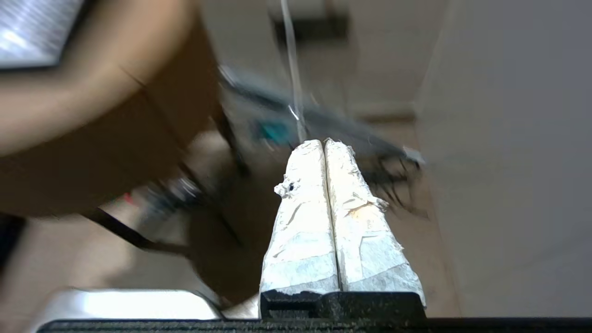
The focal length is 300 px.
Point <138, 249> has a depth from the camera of 0.821 m.
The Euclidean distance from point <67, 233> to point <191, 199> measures 0.376 m.
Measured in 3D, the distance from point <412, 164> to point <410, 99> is 0.194 m.
